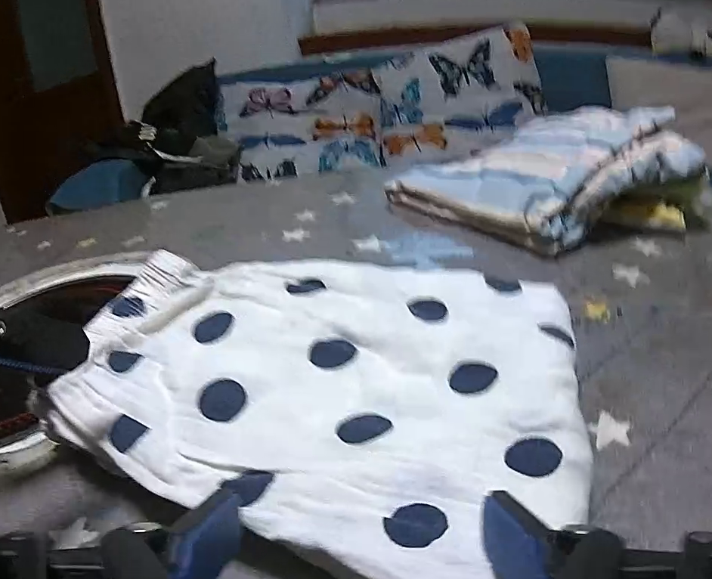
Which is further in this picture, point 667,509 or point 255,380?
point 255,380

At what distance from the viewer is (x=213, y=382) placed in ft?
0.736

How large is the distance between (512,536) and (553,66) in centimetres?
204.0

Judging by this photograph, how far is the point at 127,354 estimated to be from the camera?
246mm

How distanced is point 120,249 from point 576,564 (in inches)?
19.85

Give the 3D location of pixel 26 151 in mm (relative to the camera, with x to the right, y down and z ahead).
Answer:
(-1712, -776, 2538)

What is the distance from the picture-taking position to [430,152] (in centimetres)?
183.4

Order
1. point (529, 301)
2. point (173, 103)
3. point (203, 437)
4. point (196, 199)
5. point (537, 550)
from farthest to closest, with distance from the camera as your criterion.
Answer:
point (173, 103) > point (196, 199) > point (529, 301) > point (203, 437) > point (537, 550)

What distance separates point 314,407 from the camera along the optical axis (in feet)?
0.682

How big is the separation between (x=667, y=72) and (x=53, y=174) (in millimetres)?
2782

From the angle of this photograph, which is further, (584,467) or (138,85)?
(138,85)

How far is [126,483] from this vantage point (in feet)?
0.726

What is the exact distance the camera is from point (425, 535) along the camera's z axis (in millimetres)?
147

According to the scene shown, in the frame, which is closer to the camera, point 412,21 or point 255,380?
point 255,380

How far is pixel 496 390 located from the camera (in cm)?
20.4

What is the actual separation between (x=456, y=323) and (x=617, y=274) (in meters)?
0.155

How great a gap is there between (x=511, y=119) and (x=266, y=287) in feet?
5.705

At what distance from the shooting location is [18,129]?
2.471 m

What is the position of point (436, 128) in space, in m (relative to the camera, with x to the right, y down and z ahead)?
(0.268, -0.549, 1.849)

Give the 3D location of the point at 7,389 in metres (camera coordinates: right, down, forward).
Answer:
(-0.225, 0.057, 0.309)

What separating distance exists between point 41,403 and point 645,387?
280 millimetres

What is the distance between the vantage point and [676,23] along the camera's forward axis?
1.788 meters

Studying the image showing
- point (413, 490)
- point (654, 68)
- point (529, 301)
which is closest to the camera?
point (413, 490)
